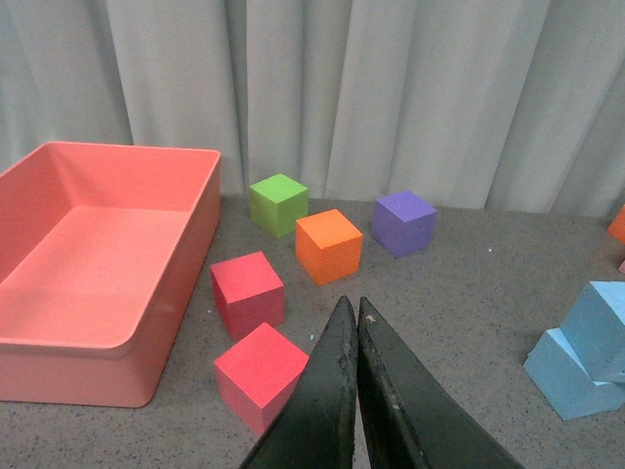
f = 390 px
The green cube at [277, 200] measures 0.081 meters across.
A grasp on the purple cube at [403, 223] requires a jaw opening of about 0.094 meters.
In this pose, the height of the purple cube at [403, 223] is 0.064 meters.
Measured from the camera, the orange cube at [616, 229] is 0.604 meters away.
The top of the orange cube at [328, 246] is 0.062 meters above the table.
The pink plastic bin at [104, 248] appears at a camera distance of 0.516 meters.
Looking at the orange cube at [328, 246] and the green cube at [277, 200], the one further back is the green cube.
